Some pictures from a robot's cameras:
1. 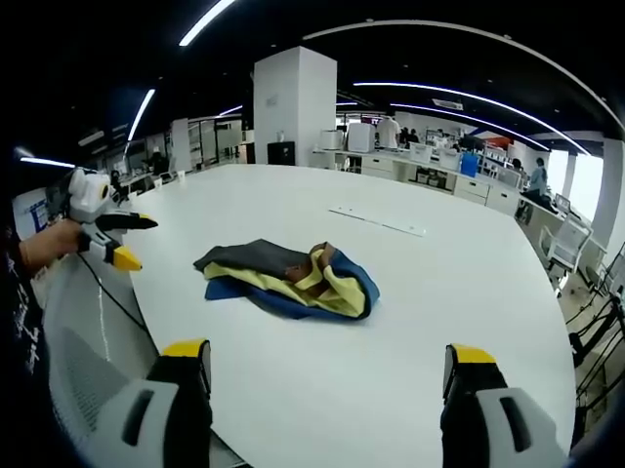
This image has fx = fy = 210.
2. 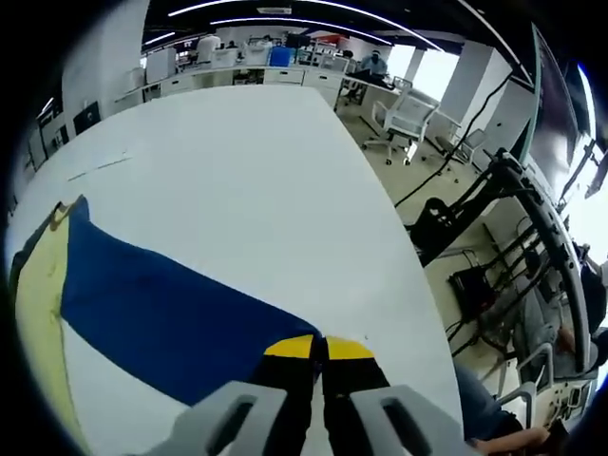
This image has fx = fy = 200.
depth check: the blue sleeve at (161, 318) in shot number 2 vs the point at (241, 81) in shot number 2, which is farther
The farther one is the point at (241, 81) in shot number 2.
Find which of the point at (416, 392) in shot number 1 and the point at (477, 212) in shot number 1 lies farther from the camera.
The point at (477, 212) in shot number 1 is the more distant one.
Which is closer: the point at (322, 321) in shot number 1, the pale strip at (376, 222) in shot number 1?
That's the point at (322, 321) in shot number 1.
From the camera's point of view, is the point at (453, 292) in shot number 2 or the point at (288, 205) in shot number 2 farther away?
The point at (453, 292) in shot number 2, by depth.
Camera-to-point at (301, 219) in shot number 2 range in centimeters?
21.6 centimeters, roughly.
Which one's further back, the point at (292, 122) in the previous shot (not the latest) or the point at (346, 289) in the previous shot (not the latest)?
The point at (292, 122) in the previous shot (not the latest) is more distant.
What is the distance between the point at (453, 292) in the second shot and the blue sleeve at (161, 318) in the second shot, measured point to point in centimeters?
My estimate is 152.8 centimeters.
